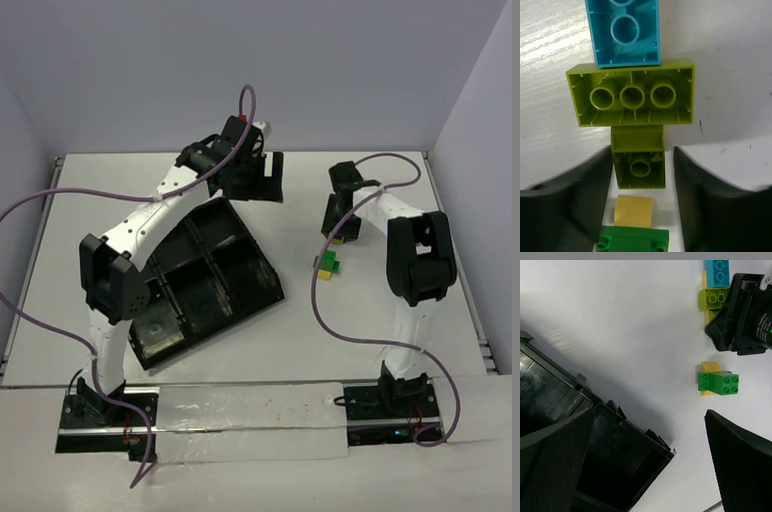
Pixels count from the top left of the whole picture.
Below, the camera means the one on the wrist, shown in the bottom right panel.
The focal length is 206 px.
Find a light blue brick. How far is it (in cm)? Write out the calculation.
Location: (716, 270)
Edges: (706, 274), (728, 273)
Apparent size = sqrt((728 - 706)^2 + (274 - 273)^2) = 22 px
Actual size: about 3.6 cm
Depth = focal length * actual size / apparent size = 206 * 3.6 / 22 = 33.7 cm
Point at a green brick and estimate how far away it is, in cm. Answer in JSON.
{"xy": [720, 384], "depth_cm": 32.4}
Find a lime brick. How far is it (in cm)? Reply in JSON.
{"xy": [714, 298], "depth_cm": 33.3}
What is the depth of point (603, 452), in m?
0.34
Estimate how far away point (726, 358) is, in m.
0.39
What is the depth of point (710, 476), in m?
0.43
